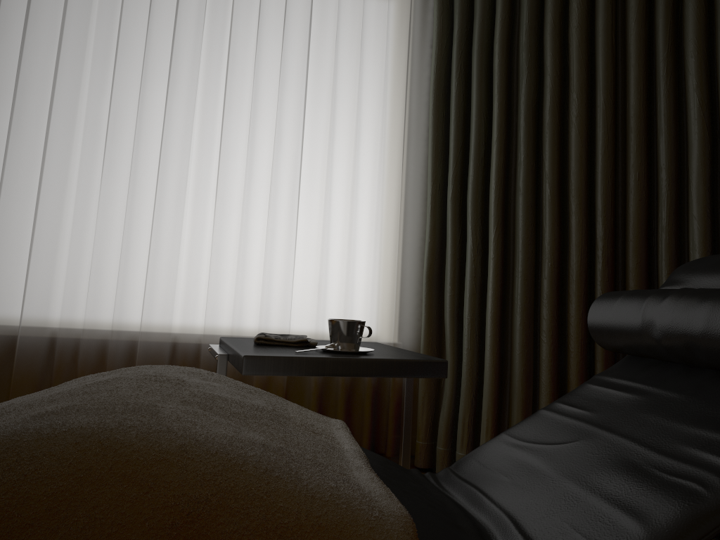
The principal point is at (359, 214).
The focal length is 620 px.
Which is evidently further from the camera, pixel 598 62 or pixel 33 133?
pixel 33 133

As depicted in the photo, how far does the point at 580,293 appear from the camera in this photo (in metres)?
2.14

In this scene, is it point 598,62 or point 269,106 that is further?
point 269,106

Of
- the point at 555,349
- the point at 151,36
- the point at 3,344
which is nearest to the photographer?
the point at 555,349

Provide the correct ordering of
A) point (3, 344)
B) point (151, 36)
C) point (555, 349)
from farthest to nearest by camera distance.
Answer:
point (151, 36) → point (3, 344) → point (555, 349)

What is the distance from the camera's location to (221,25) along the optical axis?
257 cm

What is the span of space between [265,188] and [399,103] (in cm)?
69

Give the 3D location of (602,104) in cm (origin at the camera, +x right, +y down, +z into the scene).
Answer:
(85, -39, 219)

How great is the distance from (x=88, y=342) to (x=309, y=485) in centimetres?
191

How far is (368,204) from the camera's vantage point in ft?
8.56

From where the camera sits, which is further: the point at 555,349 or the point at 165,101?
the point at 165,101

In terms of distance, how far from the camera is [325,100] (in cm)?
263

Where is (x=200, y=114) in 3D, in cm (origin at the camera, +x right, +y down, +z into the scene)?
(-65, -41, 254)

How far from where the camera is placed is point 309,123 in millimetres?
2614

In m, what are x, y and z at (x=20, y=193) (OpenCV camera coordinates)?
(-1.30, -0.08, 2.38)

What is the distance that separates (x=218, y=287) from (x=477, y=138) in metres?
1.17

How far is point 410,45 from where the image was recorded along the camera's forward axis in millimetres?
2698

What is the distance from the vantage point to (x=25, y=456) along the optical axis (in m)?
0.62

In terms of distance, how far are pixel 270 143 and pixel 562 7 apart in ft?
4.12

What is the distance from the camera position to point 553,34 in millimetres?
2310

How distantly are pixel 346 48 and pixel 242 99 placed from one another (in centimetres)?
50

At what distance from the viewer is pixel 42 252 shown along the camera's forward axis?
2.34m

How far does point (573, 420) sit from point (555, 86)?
1.44 meters
